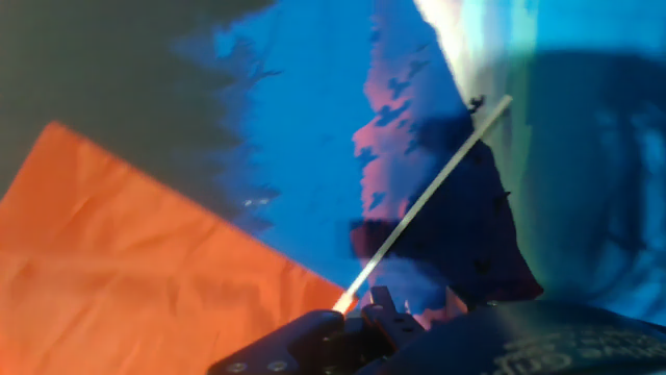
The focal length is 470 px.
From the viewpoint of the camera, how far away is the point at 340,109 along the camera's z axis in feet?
1.210

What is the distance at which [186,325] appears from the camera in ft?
1.200

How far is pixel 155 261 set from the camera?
1.197 ft

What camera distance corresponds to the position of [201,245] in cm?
36.6

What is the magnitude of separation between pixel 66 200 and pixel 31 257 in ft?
0.168

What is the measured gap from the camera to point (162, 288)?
36.5 cm

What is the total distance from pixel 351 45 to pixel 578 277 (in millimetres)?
257

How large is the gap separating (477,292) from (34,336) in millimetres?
345

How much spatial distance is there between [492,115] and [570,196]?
9.0 centimetres

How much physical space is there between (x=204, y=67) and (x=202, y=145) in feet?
0.198

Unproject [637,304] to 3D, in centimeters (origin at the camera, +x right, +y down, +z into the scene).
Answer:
(24.0, 9.3, 38.0)

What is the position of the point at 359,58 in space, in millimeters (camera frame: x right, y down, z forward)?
(16, -102, 369)

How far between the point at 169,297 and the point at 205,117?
0.142 m

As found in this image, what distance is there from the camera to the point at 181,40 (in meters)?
0.364

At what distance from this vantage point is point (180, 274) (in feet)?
1.199

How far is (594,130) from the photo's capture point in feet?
1.234

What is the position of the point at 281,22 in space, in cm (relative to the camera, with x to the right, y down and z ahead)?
(-4.5, -13.0, 36.6)

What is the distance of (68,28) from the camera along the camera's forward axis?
0.361m
